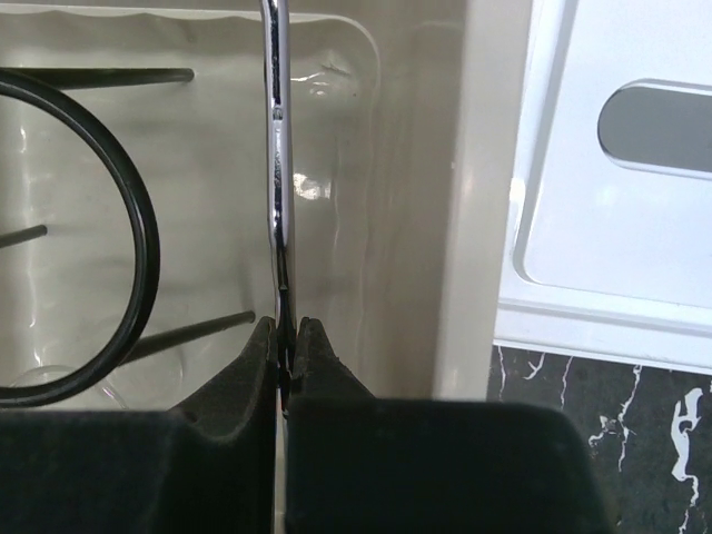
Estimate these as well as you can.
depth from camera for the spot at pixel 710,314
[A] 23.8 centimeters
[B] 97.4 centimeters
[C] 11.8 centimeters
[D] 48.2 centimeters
A

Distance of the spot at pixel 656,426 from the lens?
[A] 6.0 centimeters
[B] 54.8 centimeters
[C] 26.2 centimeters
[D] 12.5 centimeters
C

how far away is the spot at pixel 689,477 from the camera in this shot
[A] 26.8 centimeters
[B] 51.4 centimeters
A

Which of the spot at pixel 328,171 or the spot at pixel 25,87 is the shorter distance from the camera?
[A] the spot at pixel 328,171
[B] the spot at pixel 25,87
B

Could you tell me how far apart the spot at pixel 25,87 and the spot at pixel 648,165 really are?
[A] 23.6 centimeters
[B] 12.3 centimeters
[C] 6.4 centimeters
A

